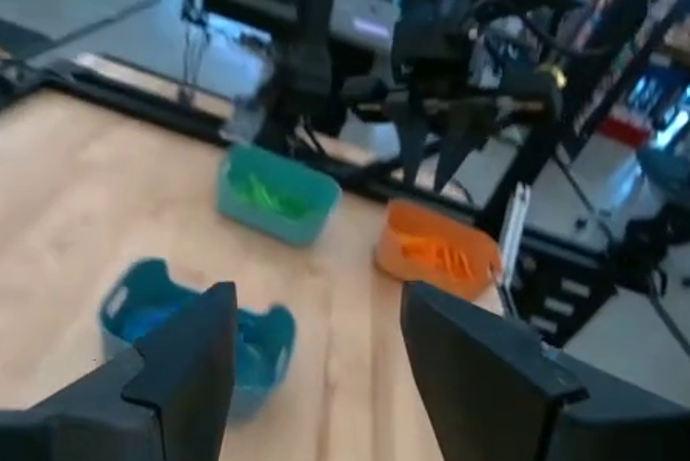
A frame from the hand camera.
[request] how far sideways is the blue basket seen at (137, 304) from the tool tip
A rough figure will do. Reply in plain English.
[reply] The arm's lateral step to align the jaws with the blue basket seen at (137, 304) is 13 centimetres to the left.
[request] In gripper-forward terms, how far away is the baskets seen at (265, 350) from the tips? A rough figure will do. Reply in plain English.
[reply] Only counting the approach direction, the baskets seen at (265, 350) is forward of the fingertip plane by 30 centimetres.
[request] What left-right and up-down translation of the end effector aligns it with the baskets seen at (265, 350), leaving depth alone? A rough figure will do. Reply in plain English.
[reply] For the TCP to aim directly at the baskets seen at (265, 350), the required in-plane correction is 2 centimetres to the left and 21 centimetres down.
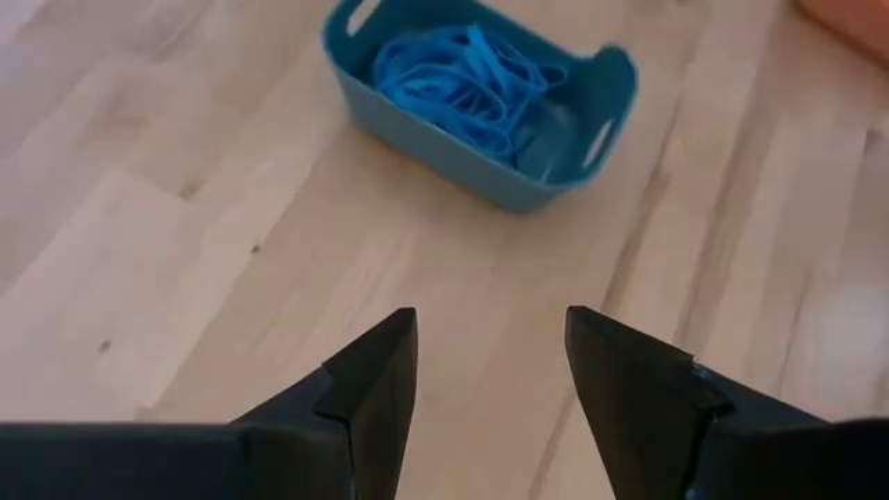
[request] In gripper-forward terms, how far away is the blue basket seen at (479, 103) from the tips? A rough figure will do. Reply in plain English.
[reply] Only counting the approach direction, the blue basket seen at (479, 103) is forward of the fingertip plane by 18 centimetres.
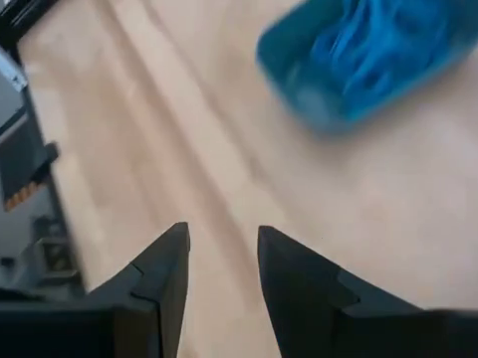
[request] In gripper-forward terms, how far away is the blue basket seen at (374, 60) from the tips? A rough figure will do. Reply in plain English.
[reply] Only counting the approach direction, the blue basket seen at (374, 60) is forward of the fingertip plane by 16 centimetres.
